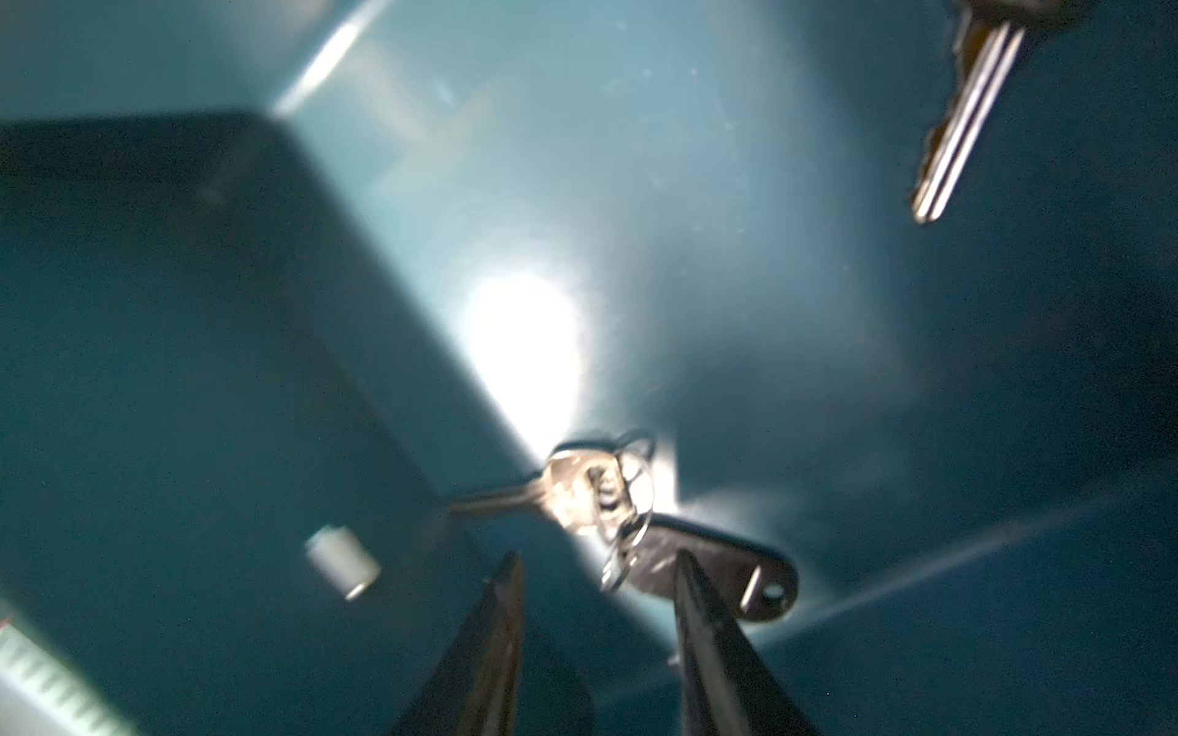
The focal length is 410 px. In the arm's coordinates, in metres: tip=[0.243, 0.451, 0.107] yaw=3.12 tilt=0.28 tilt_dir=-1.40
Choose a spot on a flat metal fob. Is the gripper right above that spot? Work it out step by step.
Flat metal fob: at (721, 568)
Where the gripper would land: (592, 530)
Gap right in the picture: about 0.036 m
Gap up in the picture: about -0.007 m
Picture right, in the arm's axes = (cos(yaw), sin(yaw)) = (cos(3.12), sin(3.12)) = (-1.000, 0.022)
Picture up, in the arm's axes = (-sin(yaw), cos(yaw)) = (-0.022, -1.000)
Move = gap right * picture right + gap up * picture up = 0.036 * (-1.000, 0.022) + (-0.007) * (-0.022, -1.000) = (-0.036, 0.008) m
New position = tip + move = (0.243, 0.451) + (-0.036, 0.008) = (0.207, 0.459) m
Length of the move = sqrt((-0.036)^2 + 0.008^2) = 0.037 m
Lined up (within 0.02 m)? 0.037 >= 0.02, so no
